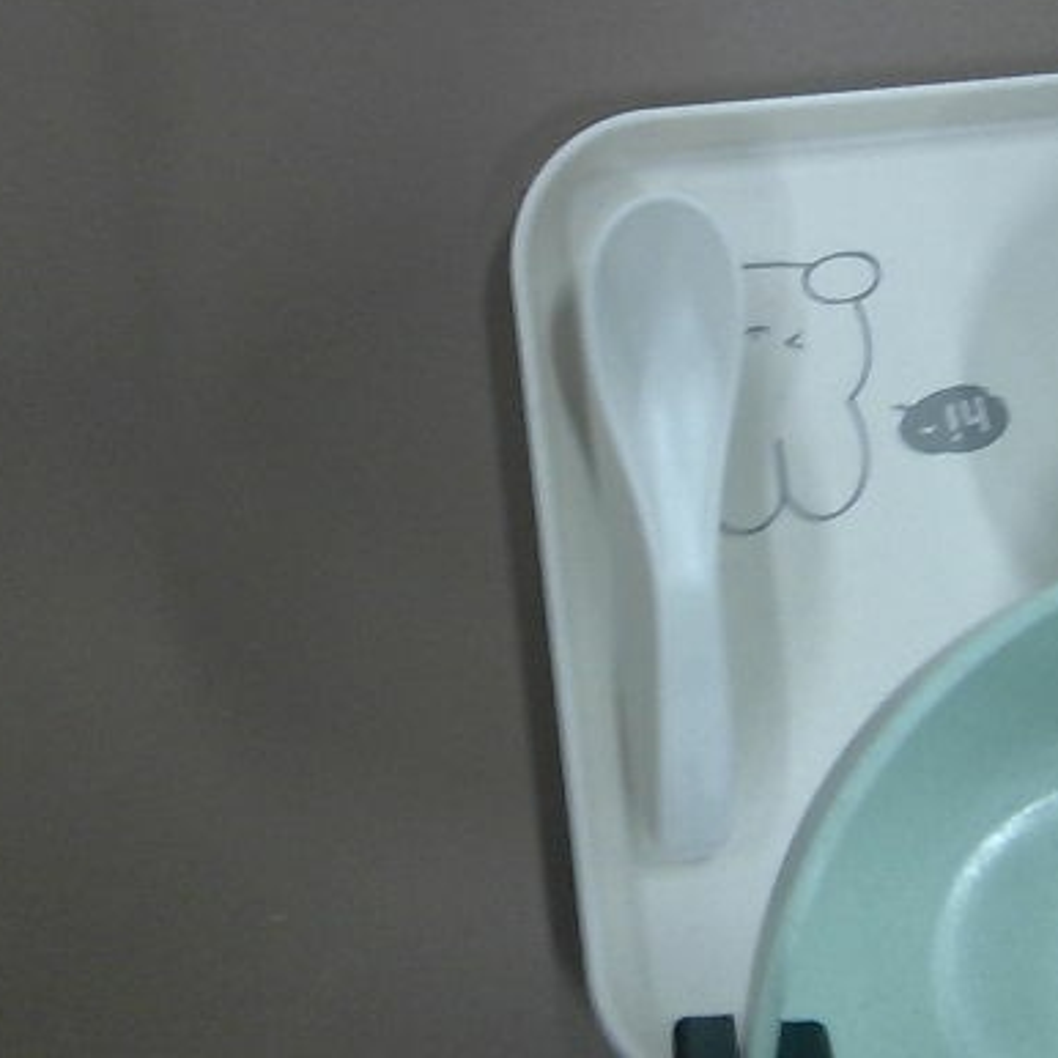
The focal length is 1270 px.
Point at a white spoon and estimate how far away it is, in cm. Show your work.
Pixel: (664, 330)
Edges: (661, 198), (661, 853)
Apparent span = 853 − 198 = 655 px
Physical span ≈ 14.7 cm
Distance from the camera = focal length × physical span / apparent span = 1270 × 14.7 / 655 = 28.5 cm
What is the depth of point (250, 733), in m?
0.280
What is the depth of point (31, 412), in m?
0.276
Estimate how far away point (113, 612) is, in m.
0.276
